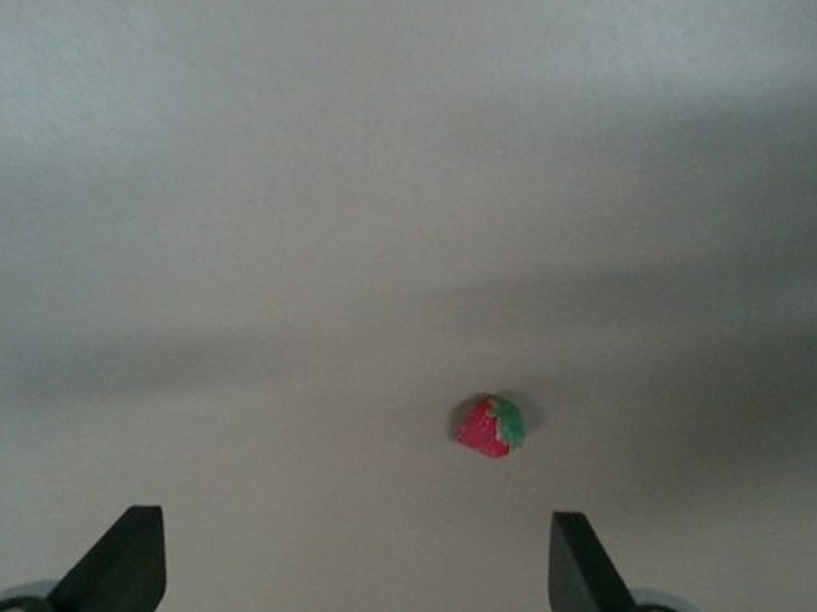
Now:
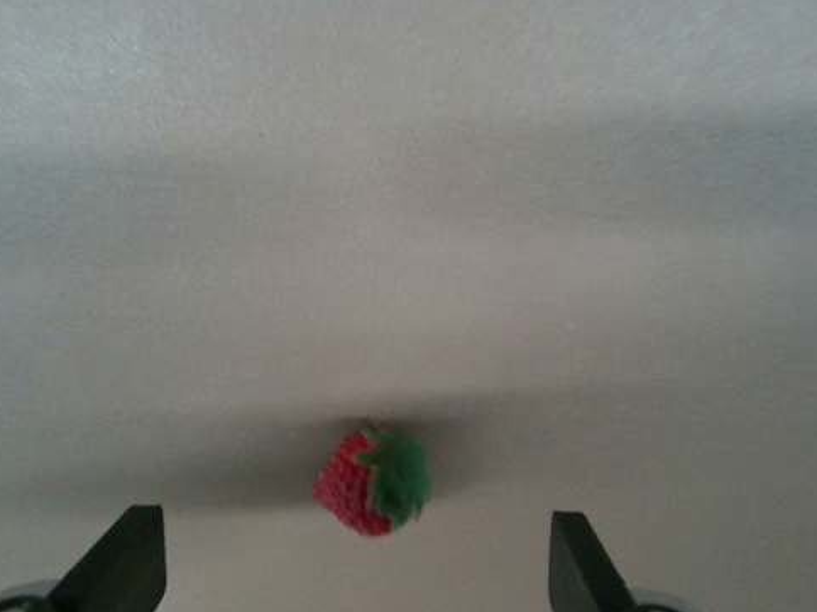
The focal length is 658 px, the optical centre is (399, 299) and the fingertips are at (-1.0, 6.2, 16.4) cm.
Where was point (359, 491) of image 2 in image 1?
[493, 430]
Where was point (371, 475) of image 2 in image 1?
[497, 421]
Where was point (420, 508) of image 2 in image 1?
[523, 439]
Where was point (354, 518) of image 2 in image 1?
[490, 446]
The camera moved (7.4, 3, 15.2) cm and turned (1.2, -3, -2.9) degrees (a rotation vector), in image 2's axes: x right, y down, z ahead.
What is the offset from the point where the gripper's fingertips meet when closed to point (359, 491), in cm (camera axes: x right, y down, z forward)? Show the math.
Same point in image 1: (493, 430)
Lens distortion: small
Without the rotation = (493, 430) rotated by (-1.2, 3, 2.9) degrees = (522, 451)
Disparity in x = 522 - 359 = 163 px
Pixels from centre = 522 - 399 = 123 px
Depth = (focal length * move right - pixels from centre * move ahead) / disparity = (658 * 7.4 - 123 * 15.2) / 163 = (4869.2 - 1869.6) / 163 = 2999.6 / 163 = 18.4 cm
Right of the camera = (x - centre x) * depth / focal length = (359 - 399) * 18.4 / 658 = -1.1 cm
Down from the camera = (y - centre y) * depth / focal length = (491 - 299) * 18.4 / 658 = 5.4 cm
From the fingertips = (right, down, depth) - fingertips = (-1.1, 5.4, 18.4) - (-1.0, 6.2, 16.4) = (-0.1, -0.8, 2.0) cm
Would closing now pinch that exact spot? no
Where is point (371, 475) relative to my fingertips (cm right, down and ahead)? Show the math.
Same point in image 1: (497, 421)
Lens distortion: small
Without the rotation = (497, 421) rotated by (-1.2, 3, 2.9) degrees = (526, 442)
Disparity in x = 526 - 371 = 155 px
Pixels from centre = 526 - 399 = 127 px
Depth = (focal length * move right - pixels from centre * move ahead) / disparity = (658 * 7.4 - 127 * 15.2) / 155 = (4869.2 - 1930.4) / 155 = 2938.8 / 155 = 19.0 cm
Right of the camera = (x - centre x) * depth / focal length = (371 - 399) * 19.0 / 658 = -0.8 cm
Down from the camera = (y - centre y) * depth / focal length = (475 - 299) * 19.0 / 658 = 5.1 cm
From the fingertips = (right, down, depth) - fingertips = (-0.8, 5.1, 19.0) - (-1.0, 6.2, 16.4) = (0.2, -1.1, 2.6) cm
Would closing now pinch that exact spot? no
